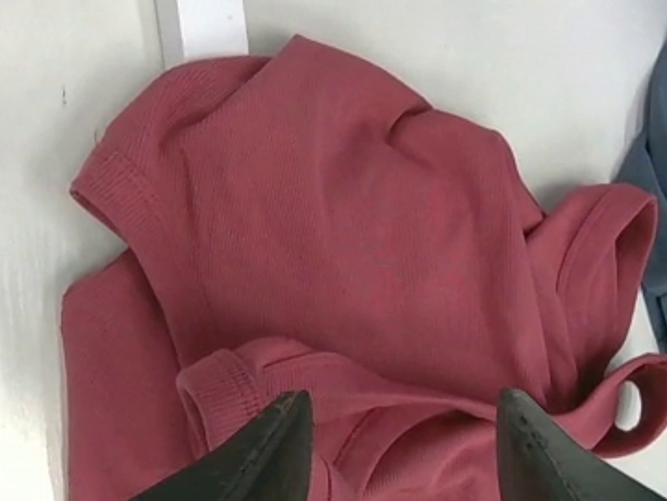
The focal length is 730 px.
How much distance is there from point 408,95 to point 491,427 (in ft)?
0.553

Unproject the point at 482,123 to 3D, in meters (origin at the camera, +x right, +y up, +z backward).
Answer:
(0.081, 0.068, -0.394)

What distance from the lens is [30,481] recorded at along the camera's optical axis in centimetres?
28.4

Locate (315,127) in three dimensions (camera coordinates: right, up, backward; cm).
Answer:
(-0.7, 5.1, -31.0)

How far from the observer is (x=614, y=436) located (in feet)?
1.327

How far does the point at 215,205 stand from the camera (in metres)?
0.290

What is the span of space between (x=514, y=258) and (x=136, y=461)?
0.648ft

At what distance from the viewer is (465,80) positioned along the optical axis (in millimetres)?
388

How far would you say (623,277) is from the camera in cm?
41.2

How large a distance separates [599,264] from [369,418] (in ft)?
0.522

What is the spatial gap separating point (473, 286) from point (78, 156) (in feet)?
0.623

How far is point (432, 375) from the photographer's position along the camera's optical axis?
1.142ft

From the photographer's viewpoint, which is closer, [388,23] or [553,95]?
[388,23]

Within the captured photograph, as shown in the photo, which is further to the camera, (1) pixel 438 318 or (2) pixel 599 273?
(2) pixel 599 273

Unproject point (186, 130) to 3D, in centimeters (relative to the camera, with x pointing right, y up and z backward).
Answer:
(-5.5, 4.4, -28.2)

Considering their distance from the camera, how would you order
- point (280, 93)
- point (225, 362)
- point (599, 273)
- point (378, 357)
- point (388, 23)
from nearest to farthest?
point (225, 362) → point (280, 93) → point (378, 357) → point (388, 23) → point (599, 273)

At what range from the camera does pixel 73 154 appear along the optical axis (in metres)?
0.292

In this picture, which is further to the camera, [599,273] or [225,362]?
[599,273]

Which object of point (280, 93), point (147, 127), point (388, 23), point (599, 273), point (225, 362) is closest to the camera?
point (225, 362)

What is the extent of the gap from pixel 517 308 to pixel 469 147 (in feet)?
0.274

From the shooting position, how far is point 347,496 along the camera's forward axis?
0.262m

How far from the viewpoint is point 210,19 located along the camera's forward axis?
0.982 feet
